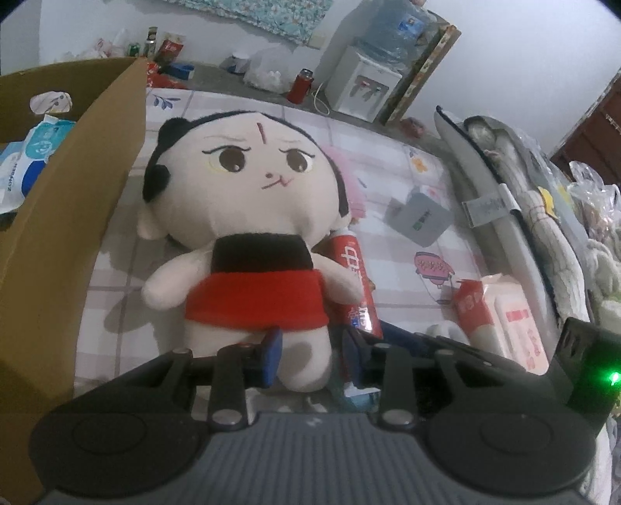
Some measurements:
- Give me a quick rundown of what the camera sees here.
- A plush doll with a stitched face and black hair lies on a pale checked sheet, with a red tube and some small packages beside it. A cardboard box stands on the left, and a water dispenser with a big bottle is by the wall at the back. Black gripper parts with blue-tipped fingers fill the bottom of the frame.
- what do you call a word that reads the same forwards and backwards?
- A palindrome
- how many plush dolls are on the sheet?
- There is one plush doll.
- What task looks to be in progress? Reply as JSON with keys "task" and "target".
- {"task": "gripper positioned at the doll, probably to pick it up", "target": "plush doll"}
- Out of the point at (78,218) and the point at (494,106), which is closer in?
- Pretty sure it's the point at (78,218).
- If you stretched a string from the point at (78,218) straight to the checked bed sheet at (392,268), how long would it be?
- Around 0.314 meters, point to point.
